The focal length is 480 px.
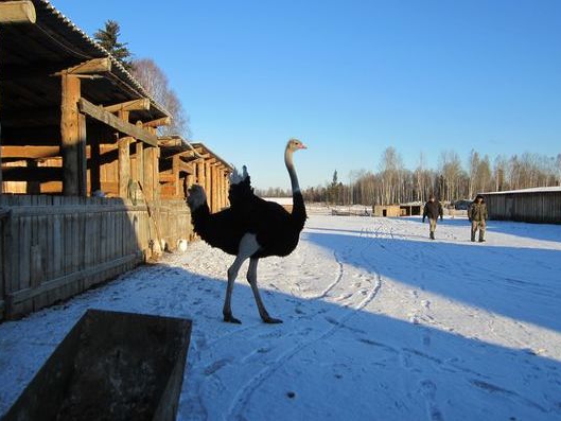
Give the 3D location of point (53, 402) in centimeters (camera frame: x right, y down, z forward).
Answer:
(-129, 109, 274)

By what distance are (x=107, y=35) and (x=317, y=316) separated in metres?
39.3

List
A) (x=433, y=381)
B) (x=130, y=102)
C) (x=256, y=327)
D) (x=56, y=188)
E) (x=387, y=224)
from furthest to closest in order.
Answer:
1. (x=387, y=224)
2. (x=56, y=188)
3. (x=130, y=102)
4. (x=256, y=327)
5. (x=433, y=381)

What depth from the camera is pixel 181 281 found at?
976 centimetres

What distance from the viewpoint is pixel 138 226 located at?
485 inches

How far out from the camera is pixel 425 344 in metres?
5.53

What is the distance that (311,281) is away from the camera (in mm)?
10024

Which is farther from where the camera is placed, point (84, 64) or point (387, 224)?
point (387, 224)

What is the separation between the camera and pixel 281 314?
6910 mm

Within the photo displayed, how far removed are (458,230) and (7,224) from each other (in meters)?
25.8

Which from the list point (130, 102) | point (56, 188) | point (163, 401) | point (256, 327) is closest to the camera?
point (163, 401)

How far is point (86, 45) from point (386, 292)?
6807 millimetres

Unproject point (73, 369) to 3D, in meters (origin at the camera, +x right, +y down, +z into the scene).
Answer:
(-1.20, 0.93, 2.80)

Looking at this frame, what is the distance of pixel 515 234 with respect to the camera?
2423cm

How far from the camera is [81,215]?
862 cm

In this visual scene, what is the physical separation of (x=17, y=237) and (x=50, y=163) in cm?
1469

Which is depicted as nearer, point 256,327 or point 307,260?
point 256,327

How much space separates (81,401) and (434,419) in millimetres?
2509

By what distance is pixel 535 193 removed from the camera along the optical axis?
34.7 metres

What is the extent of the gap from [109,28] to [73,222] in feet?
121

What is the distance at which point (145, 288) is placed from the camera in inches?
349

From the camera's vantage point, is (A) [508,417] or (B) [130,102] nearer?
(A) [508,417]

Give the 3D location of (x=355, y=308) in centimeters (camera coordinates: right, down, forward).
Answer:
(116, 150, 741)
